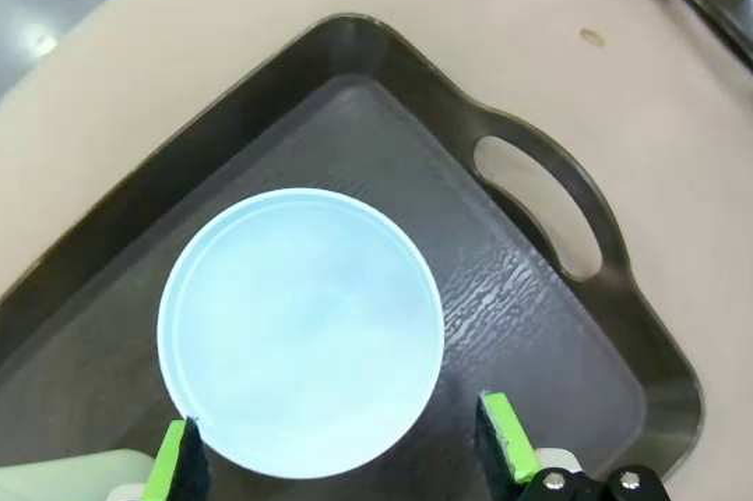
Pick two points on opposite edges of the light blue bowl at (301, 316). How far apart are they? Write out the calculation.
Real size: about 11.5 cm
Edge pixels: (199, 232), (402, 435)
Size in the image = sqrt((402 - 199)^2 + (435 - 232)^2) = 287 px
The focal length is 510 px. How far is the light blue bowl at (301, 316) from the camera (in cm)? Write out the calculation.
Distance = focal length * real size / size in the image = 510 * 11.5 / 287 = 20.4 cm
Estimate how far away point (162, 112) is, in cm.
29.4
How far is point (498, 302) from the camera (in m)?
0.235
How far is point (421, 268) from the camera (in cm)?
19.0
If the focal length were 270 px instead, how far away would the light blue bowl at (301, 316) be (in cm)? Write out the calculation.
Distance = focal length * real size / size in the image = 270 * 11.5 / 287 = 10.8 cm
